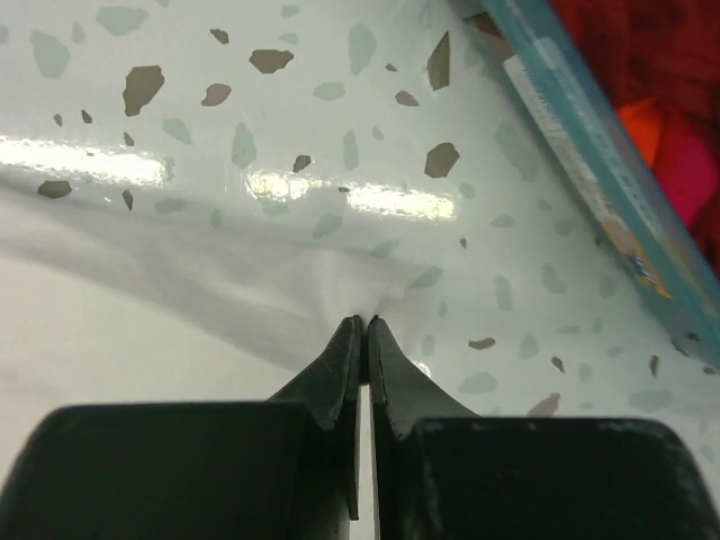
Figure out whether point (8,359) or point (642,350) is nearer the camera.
point (8,359)
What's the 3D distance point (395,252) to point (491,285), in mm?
53
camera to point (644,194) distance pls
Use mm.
140
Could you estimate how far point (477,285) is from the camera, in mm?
227
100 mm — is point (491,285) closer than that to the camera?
no
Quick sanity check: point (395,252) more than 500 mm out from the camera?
no
